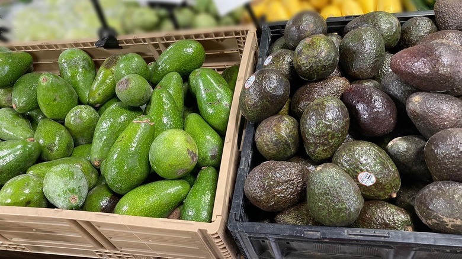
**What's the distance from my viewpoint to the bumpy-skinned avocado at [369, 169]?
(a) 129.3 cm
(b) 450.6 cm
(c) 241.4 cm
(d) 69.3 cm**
d

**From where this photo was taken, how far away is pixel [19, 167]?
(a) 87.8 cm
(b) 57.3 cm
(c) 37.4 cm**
a

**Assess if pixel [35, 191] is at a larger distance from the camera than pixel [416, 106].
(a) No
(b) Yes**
b

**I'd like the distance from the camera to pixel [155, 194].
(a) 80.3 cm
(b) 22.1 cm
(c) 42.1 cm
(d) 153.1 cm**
a

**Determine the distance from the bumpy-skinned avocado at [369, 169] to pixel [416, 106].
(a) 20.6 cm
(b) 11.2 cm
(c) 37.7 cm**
b

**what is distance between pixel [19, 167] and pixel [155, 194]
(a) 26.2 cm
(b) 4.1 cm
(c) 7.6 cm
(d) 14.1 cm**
a

